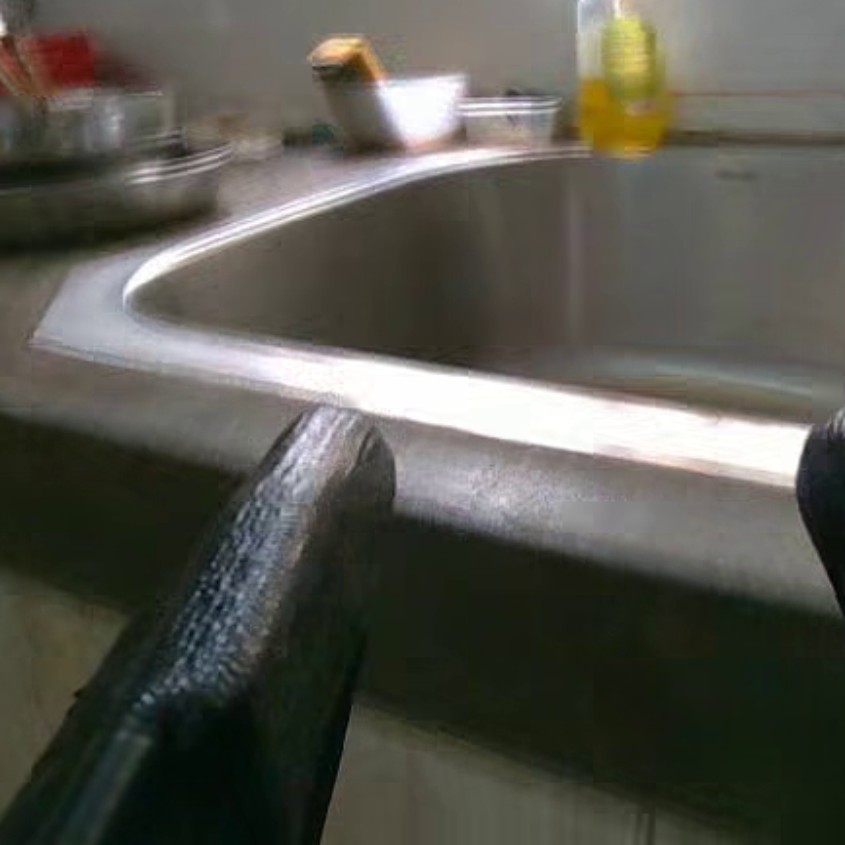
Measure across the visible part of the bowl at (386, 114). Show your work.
Physical size ~ 10.7 cm
Opposite edges: (333, 118), (457, 110)
Size in the image = sqrt((457 - 333)**2 + (118 - 110)**2) = 124 px
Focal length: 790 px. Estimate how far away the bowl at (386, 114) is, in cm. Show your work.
Distance = focal length * physical size / size in the image = 790 * 10.7 / 124 = 68.2 cm
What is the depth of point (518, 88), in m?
0.698
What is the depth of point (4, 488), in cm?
23.2
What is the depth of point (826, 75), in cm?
59.3
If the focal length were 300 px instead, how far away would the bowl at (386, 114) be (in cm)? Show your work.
Distance = focal length * physical size / size in the image = 300 * 10.7 / 124 = 25.9 cm
